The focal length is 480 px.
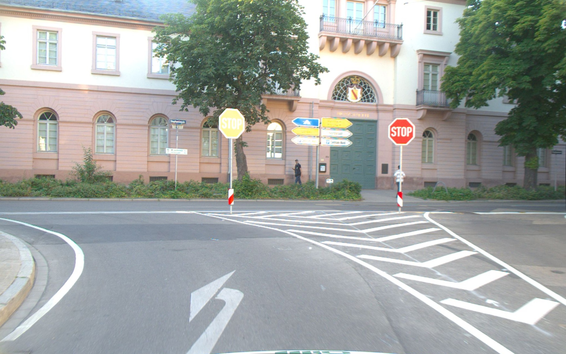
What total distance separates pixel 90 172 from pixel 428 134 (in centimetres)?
2216

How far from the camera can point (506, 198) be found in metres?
27.3

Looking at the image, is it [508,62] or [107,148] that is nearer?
[508,62]

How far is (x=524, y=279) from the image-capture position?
22.1ft

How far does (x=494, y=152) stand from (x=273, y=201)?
69.6 ft

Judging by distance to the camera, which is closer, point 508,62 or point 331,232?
point 331,232

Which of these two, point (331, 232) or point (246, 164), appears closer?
point (331, 232)

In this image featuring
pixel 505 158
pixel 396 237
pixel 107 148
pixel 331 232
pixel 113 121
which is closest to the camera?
pixel 396 237

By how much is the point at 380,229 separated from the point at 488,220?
5.07m

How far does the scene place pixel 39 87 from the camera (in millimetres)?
26627

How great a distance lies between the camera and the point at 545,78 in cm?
2603

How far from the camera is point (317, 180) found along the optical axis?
1211 inches

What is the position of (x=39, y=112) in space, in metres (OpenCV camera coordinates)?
(-14.04, -3.33, 26.89)

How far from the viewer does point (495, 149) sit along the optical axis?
3493 cm

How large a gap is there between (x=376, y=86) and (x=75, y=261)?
27252 millimetres

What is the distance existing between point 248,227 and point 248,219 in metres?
1.76

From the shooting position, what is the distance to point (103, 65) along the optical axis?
27.8m

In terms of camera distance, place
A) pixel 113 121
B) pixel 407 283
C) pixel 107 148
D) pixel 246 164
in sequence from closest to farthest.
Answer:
pixel 407 283, pixel 246 164, pixel 107 148, pixel 113 121

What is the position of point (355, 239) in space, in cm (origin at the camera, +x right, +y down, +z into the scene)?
(146, 133, 1022)

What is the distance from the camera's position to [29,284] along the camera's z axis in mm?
5795

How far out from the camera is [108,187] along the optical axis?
73.5 feet

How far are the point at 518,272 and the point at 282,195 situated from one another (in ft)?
57.2

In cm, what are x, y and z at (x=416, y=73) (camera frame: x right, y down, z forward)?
(877, -656, 3241)
